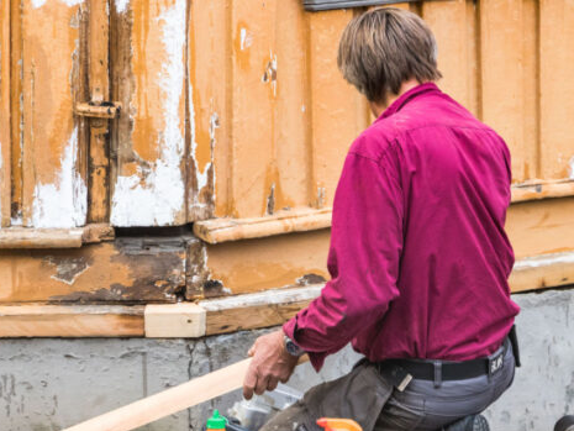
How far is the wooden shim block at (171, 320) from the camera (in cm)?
1047.7
